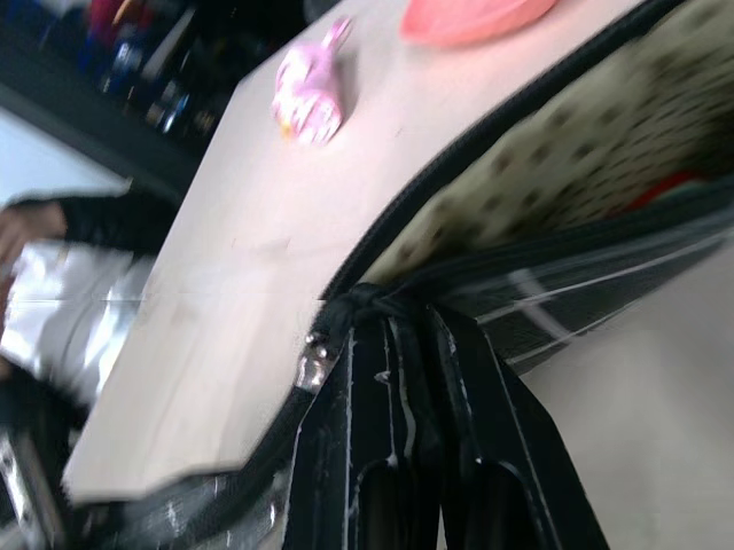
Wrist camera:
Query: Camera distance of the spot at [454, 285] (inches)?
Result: 3.3 inches
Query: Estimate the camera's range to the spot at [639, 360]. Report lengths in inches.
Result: 5.9 inches
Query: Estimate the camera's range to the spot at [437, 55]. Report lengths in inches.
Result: 13.9 inches
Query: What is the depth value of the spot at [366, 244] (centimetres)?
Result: 8.3 centimetres
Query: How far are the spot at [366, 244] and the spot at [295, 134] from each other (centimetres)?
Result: 34.7 centimetres
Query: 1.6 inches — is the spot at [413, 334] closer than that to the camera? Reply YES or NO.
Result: NO
